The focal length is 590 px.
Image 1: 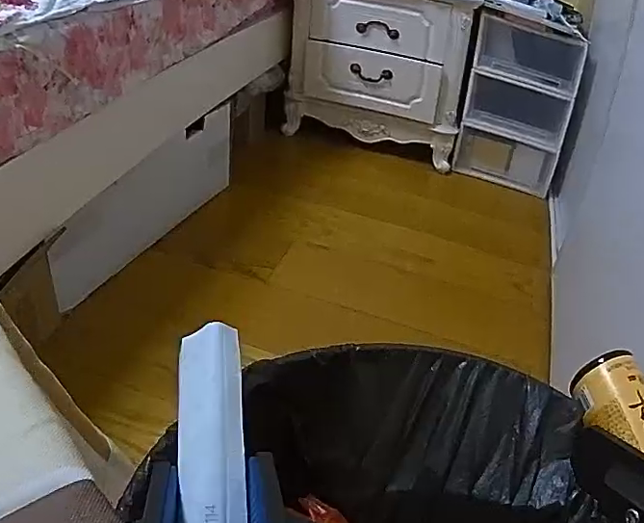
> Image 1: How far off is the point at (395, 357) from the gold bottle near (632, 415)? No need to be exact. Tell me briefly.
Around 182 mm.
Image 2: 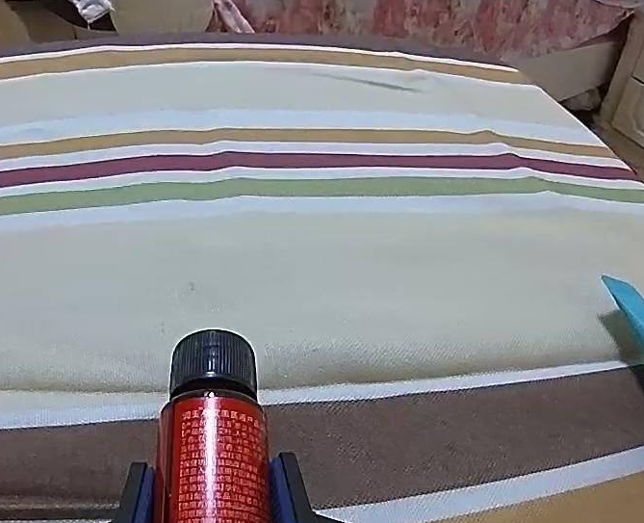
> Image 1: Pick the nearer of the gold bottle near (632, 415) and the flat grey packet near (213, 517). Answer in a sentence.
The flat grey packet is closer.
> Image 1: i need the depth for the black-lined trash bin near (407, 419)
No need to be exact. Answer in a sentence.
It's roughly 312 mm from the lens.
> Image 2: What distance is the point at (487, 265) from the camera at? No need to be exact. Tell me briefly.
Roughly 207 mm.
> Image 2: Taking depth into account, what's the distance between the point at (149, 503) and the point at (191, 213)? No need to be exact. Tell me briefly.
123 mm
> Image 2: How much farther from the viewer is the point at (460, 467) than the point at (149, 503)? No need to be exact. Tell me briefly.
49 mm.
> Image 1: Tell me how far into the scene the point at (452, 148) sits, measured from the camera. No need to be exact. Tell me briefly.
About 1740 mm from the camera.
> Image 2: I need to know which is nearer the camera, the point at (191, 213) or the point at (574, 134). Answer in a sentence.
The nearer one is the point at (191, 213).
